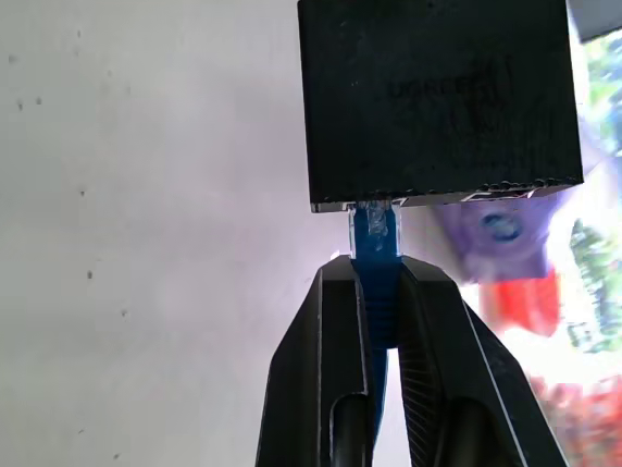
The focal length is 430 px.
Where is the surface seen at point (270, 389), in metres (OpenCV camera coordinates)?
(-0.006, 0.023, 0.063)

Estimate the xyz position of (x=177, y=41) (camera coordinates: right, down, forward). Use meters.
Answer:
(-0.056, -0.080, 0.178)

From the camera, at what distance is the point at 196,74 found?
184mm

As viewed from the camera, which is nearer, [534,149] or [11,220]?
[534,149]

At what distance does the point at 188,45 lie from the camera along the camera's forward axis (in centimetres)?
18.3

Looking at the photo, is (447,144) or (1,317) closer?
(447,144)

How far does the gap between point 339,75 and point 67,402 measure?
0.389 feet

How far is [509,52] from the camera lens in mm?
84

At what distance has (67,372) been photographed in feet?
0.408

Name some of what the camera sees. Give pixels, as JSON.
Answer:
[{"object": "blue Ethernet cable", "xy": [376, 245]}]

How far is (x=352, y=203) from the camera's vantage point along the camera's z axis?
3.42 inches

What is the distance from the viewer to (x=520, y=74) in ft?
0.275

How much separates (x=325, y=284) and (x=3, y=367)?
0.095 metres

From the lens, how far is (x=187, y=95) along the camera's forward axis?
17.8 centimetres

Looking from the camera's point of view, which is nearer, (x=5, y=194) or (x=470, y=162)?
(x=470, y=162)

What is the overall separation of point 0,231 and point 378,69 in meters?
0.109

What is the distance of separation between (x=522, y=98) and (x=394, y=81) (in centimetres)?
2.5

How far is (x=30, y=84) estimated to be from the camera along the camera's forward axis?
0.421ft
